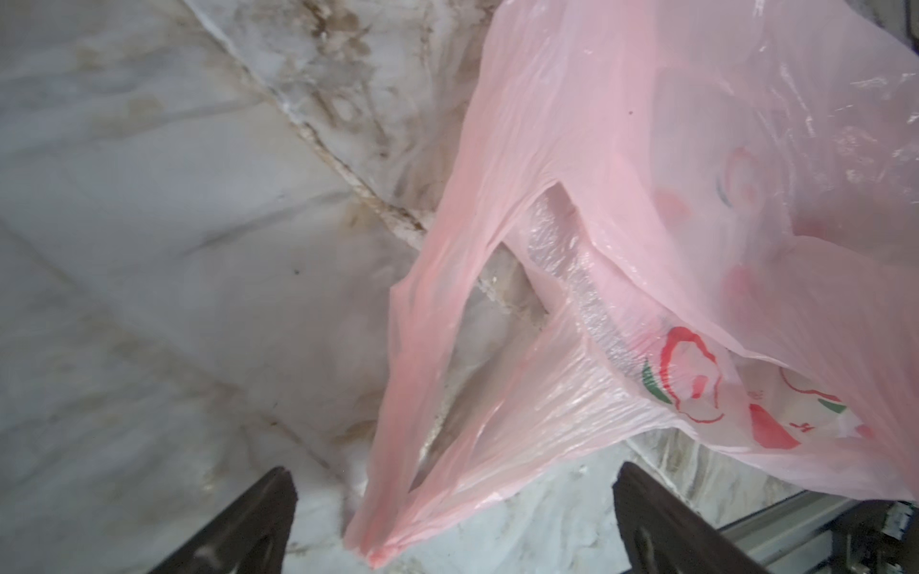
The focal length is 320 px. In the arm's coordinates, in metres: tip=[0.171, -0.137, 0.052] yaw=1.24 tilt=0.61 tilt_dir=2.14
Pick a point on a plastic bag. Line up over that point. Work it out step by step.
Plastic bag: pixel (687, 166)
Where the gripper would land: (414, 429)
Gap right in the picture ≈ 0.167 m
Gap up in the picture ≈ 0.125 m
Picture right, in the arm's axes = (cos(yaw), sin(yaw)) = (cos(1.24), sin(1.24)) = (0.325, 0.946)
Picture up, in the arm's axes = (-sin(yaw), cos(yaw)) = (-0.946, 0.325)
Move = gap right · picture right + gap up · picture up = 0.167 · (0.325, 0.946) + 0.125 · (-0.946, 0.325) = (-0.064, 0.199) m
New position = tip + move = (0.171, -0.137) + (-0.064, 0.199) = (0.107, 0.062) m
Distance to move = √((-0.064)² + 0.199²) = 0.209 m
Lined up to begin with (within 0.02 m)? 0.209 ≥ 0.02, so no
